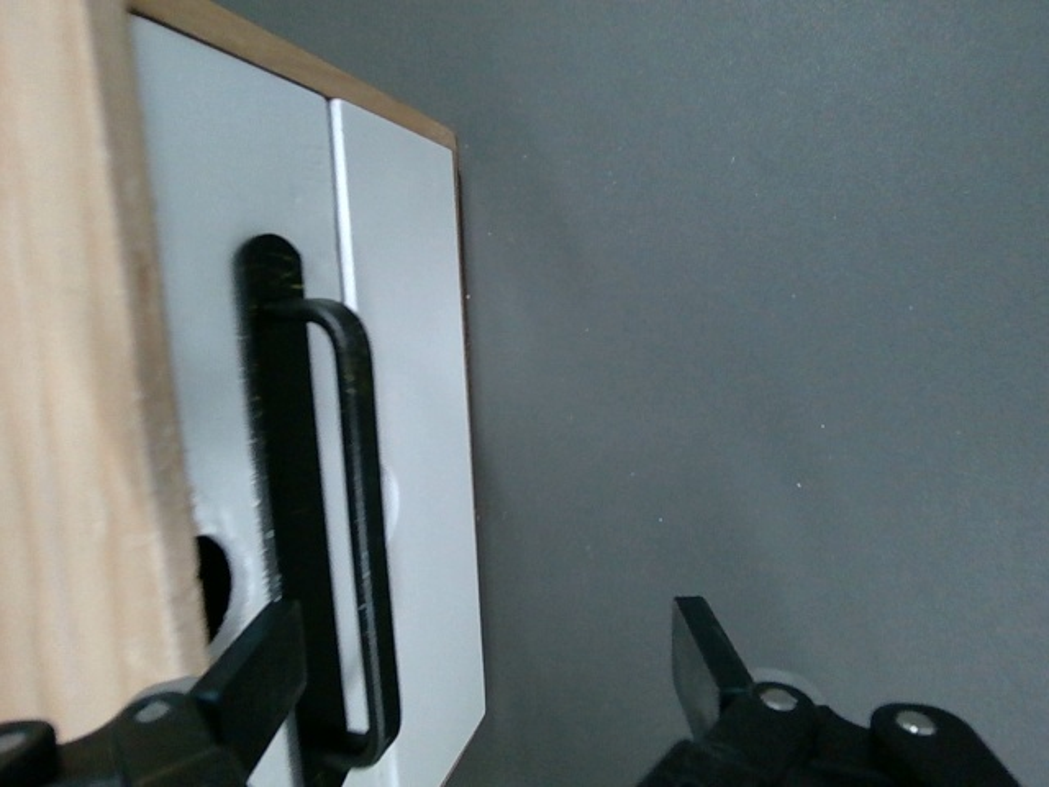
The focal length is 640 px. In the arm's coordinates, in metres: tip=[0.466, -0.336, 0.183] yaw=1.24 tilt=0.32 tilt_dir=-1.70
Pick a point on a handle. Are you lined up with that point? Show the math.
Handle: at (279, 315)
Spot straight below the gripper: (621, 462)
Offset right in the picture ≈ -0.080 m
Offset up in the picture ≈ 0.083 m
Picture right, in the arm's axes = (cos(yaw), sin(yaw)) = (cos(1.24), sin(1.24)) = (0.325, 0.946)
Picture up, in the arm's axes = (-sin(yaw), cos(yaw)) = (-0.946, 0.325)
Move = offset right × picture right + offset up × picture up = -0.080 × (0.325, 0.946) + 0.083 × (-0.946, 0.325) = (-0.105, -0.049) m
Goal = tip + move = (0.466, -0.336) + (-0.105, -0.049) = (0.361, -0.385) m
Distance to move = √((-0.105)² + (-0.049)²) = 0.116 m
Lined up (within 0.02 m)? 0.116 ≥ 0.02, so no
